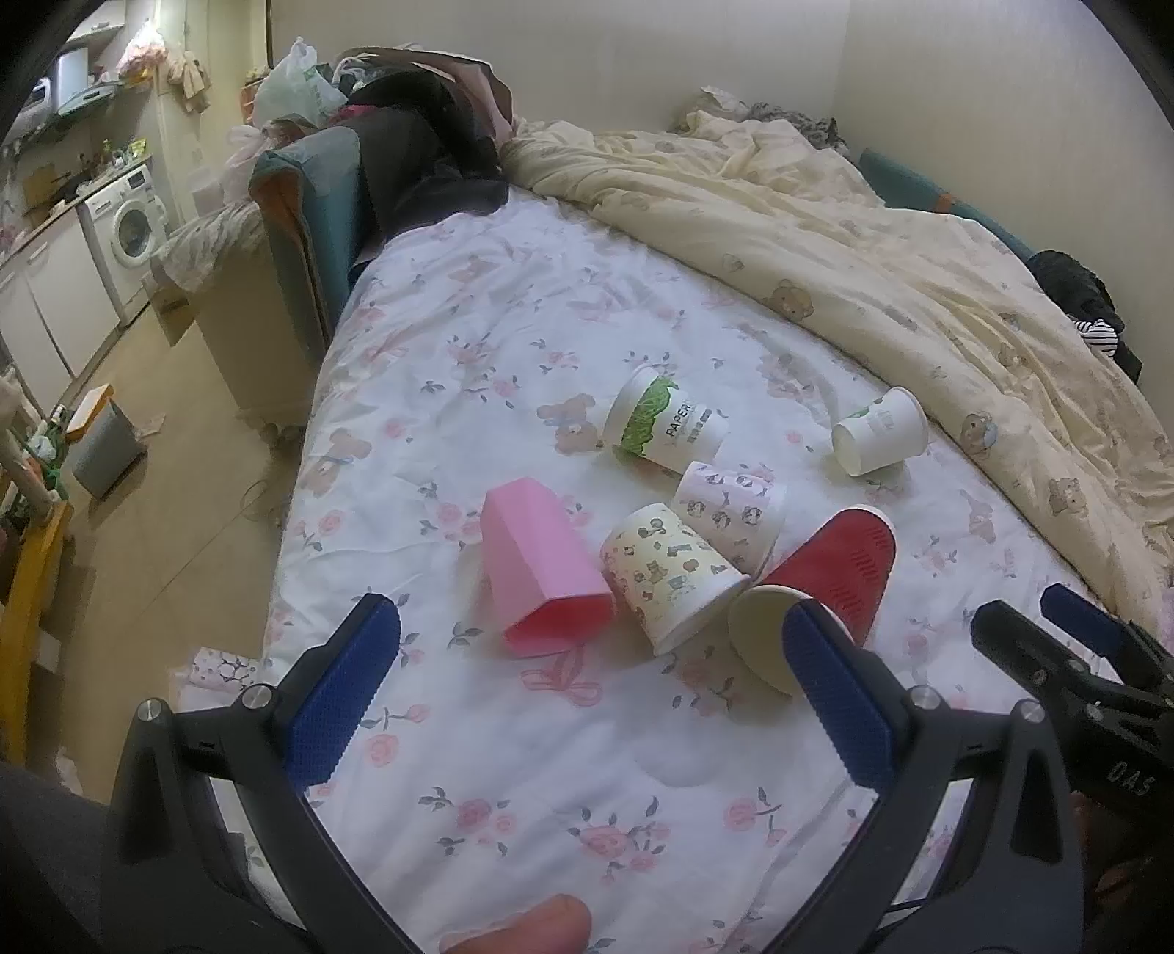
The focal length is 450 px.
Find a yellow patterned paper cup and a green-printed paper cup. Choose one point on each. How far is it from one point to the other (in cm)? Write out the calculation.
Yellow patterned paper cup: at (672, 577), depth ≈ 23.3 cm
Green-printed paper cup: at (665, 426), depth ≈ 32.2 cm
Gap in the image plane ≈ 8.9 cm
Depth gap = 32.2 − 23.3 = 8.9 cm
Distance = √(gap in the image plane² + depth gap²) = √(8.9² + 8.9²) = 12.6 cm
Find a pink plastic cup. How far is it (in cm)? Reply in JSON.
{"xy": [540, 566], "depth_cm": 22.9}
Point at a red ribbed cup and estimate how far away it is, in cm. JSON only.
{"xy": [830, 580], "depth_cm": 22.0}
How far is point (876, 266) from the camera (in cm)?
55.8
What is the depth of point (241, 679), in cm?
44.4
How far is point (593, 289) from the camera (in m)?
0.522
